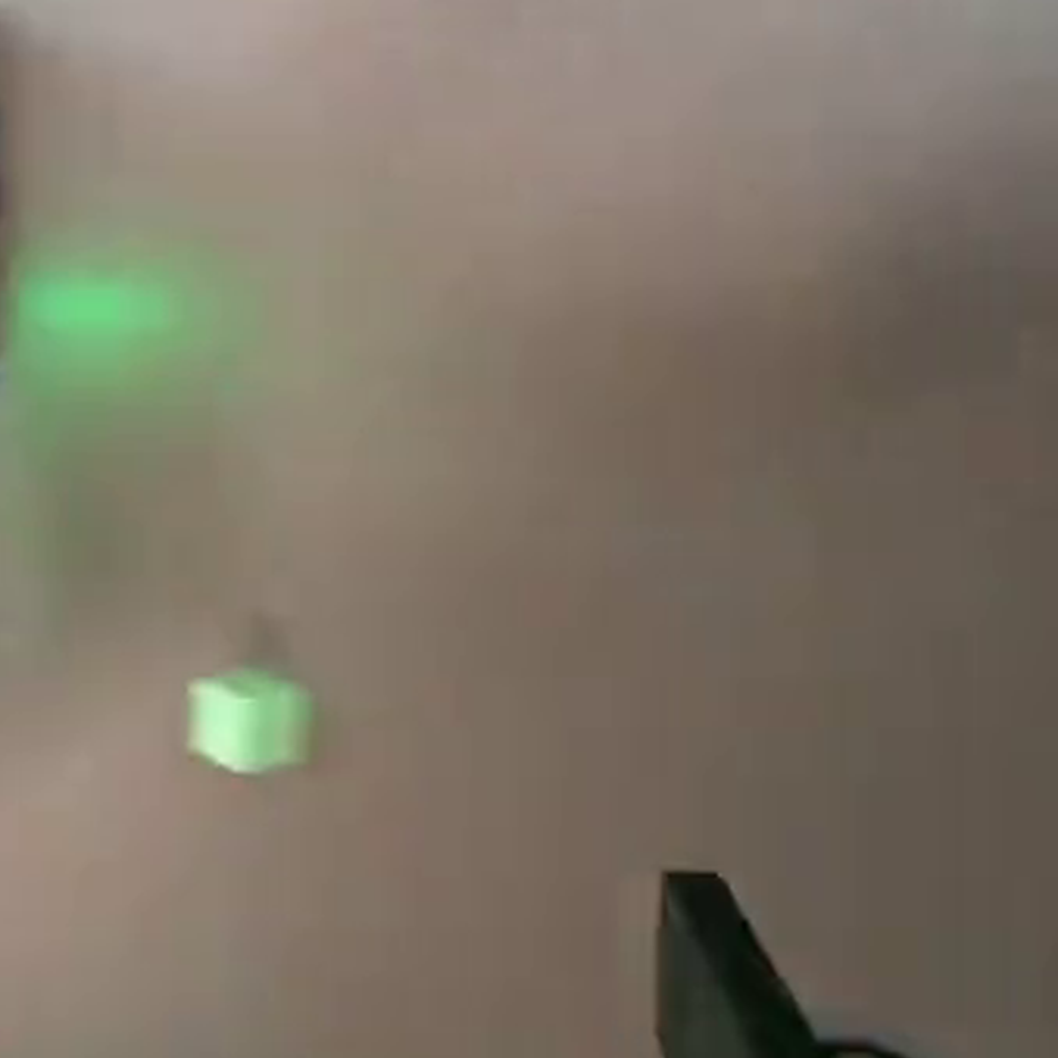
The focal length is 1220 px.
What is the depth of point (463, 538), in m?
0.266
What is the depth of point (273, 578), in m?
0.317
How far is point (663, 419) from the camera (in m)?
0.226
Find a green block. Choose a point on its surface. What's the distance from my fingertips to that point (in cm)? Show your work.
Where the fingertips would meet: pixel (309, 887), depth ~ 15.6 cm
Green block: pixel (248, 713), depth ~ 31.8 cm
Ahead = object depth - fingertip depth = 31.8 - 15.6 = 16.2 cm
Right of the fingertips ~ -2.5 cm
Down from the fingertips ~ 0.7 cm
Total distance = sqrt(ahead**2 + right**2 + down**2) = sqrt(16.2**2 + (-2.5)**2 + 0.7**2) = 16.4 cm
